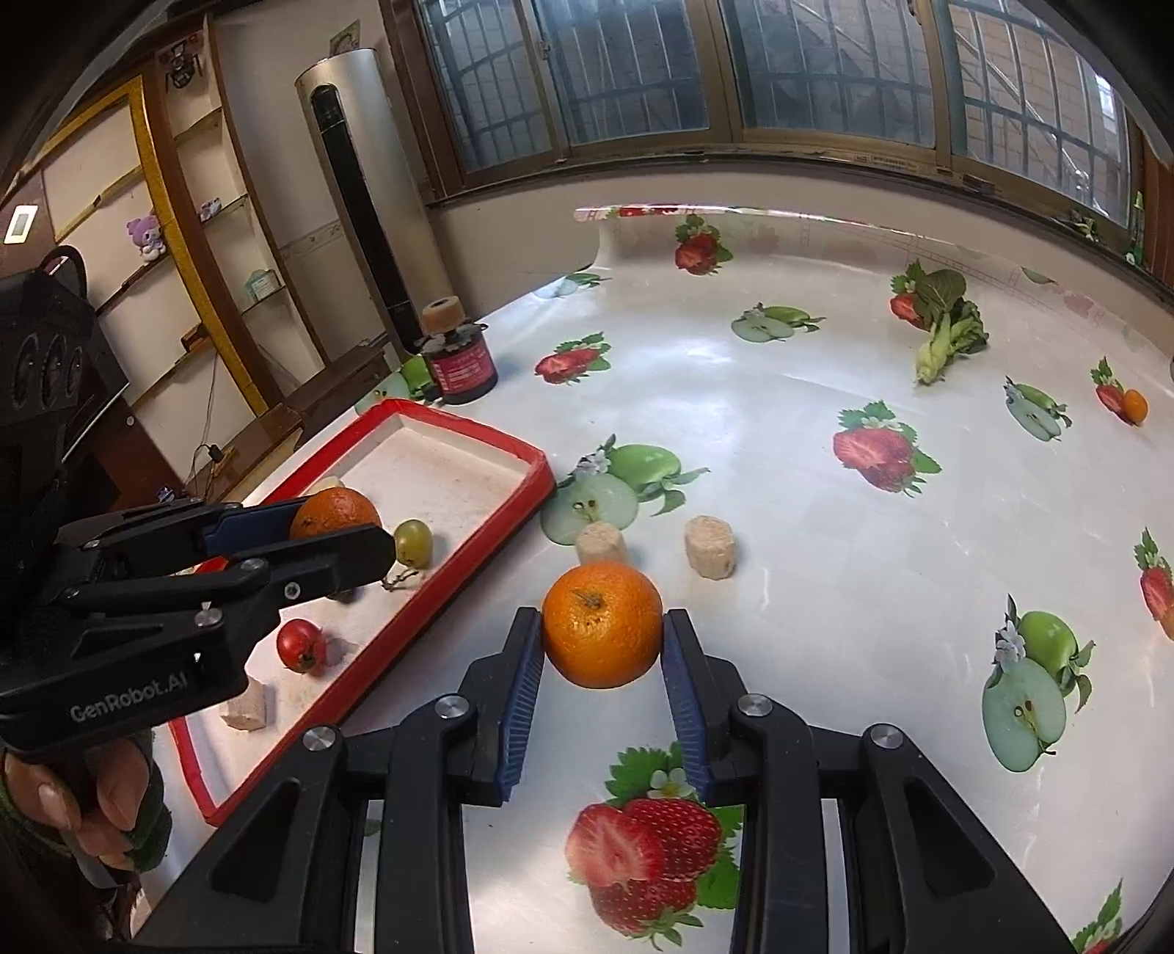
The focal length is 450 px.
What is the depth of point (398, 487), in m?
0.311
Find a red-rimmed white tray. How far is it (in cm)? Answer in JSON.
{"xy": [458, 475], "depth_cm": 30.8}
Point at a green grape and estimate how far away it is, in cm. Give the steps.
Position in the image: (413, 538)
Opposite edges: (413, 519), (413, 568)
Span in the image = 568 - 519 = 49 px
Actual span ≈ 2.8 cm
Distance from the camera = focal length × actual span / span in the image = 450 × 2.8 / 49 = 25.7 cm
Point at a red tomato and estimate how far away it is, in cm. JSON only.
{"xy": [299, 641], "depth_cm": 20.0}
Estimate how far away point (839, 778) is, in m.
0.064
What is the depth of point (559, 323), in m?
0.465
